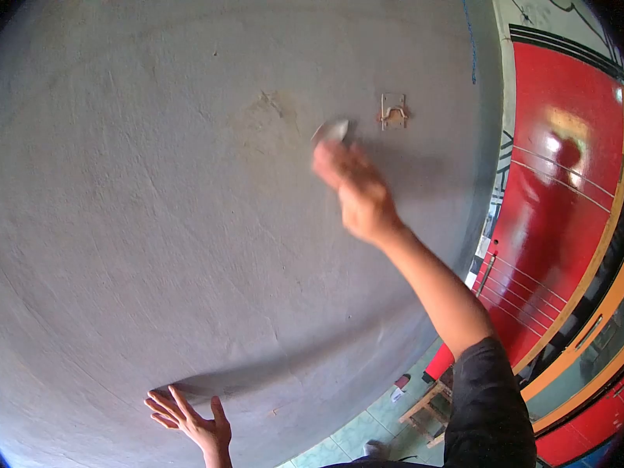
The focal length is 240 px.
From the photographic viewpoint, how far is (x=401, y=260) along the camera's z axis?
1.071ft

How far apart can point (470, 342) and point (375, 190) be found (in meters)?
0.261

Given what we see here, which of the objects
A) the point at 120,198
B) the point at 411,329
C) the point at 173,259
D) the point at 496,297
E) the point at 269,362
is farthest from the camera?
the point at 411,329

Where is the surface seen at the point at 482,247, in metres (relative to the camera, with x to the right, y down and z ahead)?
(1.021, 0.069, 1.169)

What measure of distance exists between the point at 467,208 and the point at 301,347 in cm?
76.2

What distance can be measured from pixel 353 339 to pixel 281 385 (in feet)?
0.727

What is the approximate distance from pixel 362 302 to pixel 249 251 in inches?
12.89

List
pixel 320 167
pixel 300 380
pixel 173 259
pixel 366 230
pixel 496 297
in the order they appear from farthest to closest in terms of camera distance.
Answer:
pixel 496 297
pixel 300 380
pixel 366 230
pixel 320 167
pixel 173 259

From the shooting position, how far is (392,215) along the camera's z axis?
1.051 ft

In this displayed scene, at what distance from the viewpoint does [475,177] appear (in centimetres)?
71.9

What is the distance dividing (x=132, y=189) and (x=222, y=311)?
19.5 cm

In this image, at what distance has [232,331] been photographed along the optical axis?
32.0cm

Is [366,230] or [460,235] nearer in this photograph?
[366,230]

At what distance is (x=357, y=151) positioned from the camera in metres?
0.314

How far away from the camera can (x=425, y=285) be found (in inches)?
12.36

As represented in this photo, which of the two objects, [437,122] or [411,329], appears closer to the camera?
[437,122]

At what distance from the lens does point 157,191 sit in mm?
192

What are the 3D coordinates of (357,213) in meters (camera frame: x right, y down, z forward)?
(0.059, -0.026, 0.307)

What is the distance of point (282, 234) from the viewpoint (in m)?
0.308

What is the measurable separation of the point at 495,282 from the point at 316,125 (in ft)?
3.183

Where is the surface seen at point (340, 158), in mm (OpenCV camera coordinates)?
(37, -96, 292)

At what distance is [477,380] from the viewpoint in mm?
210

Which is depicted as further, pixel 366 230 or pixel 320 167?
pixel 366 230
